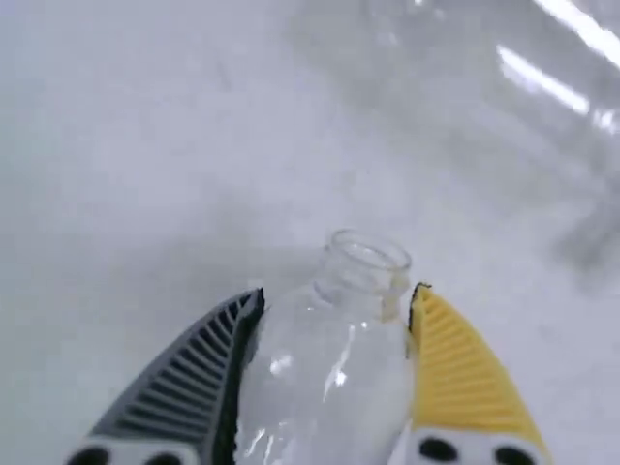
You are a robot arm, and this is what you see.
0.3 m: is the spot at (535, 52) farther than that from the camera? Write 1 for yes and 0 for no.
0
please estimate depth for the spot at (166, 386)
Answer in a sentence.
The spot at (166, 386) is at a depth of 0.090 m.
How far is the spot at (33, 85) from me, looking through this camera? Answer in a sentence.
The z-distance from the camera to the spot at (33, 85) is 0.122 m.
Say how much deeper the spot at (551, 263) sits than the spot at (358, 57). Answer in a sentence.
Taking the spot at (358, 57) as the reference, the spot at (551, 263) is farther away by 0.030 m.
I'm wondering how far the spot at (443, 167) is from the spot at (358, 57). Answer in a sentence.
Between the spot at (358, 57) and the spot at (443, 167), the distance is 0.042 m.
